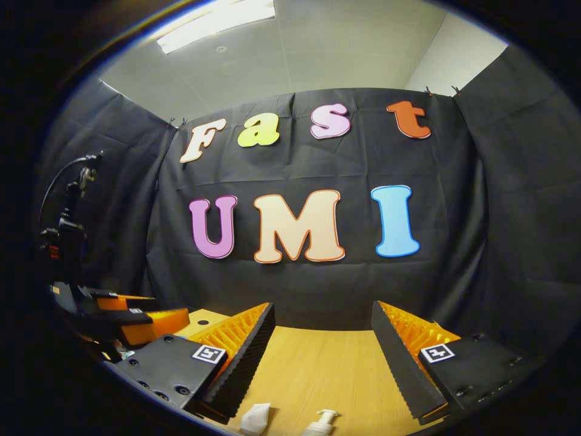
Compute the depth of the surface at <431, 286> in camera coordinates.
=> 0.570 m
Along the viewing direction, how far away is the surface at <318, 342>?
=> 0.578 m
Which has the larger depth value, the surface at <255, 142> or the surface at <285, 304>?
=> the surface at <255, 142>
